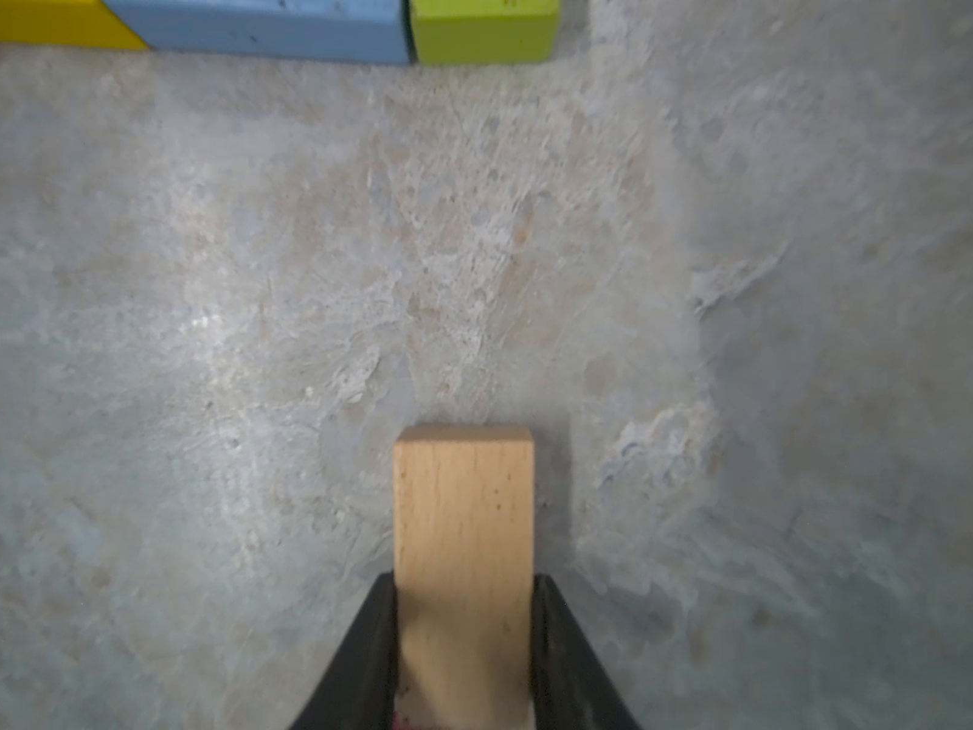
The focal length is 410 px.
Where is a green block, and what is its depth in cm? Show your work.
Location: (464, 31)
Endpoints: (412, 32), (556, 32)
Size in the image = 556 − 412 = 144 px
Physical size ≈ 3.0 cm
Depth = focal length × physical size ÷ size in the image = 410 × 3.0 ÷ 144 = 8.5 cm
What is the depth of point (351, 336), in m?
0.102
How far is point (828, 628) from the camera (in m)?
0.108
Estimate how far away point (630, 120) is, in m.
0.098
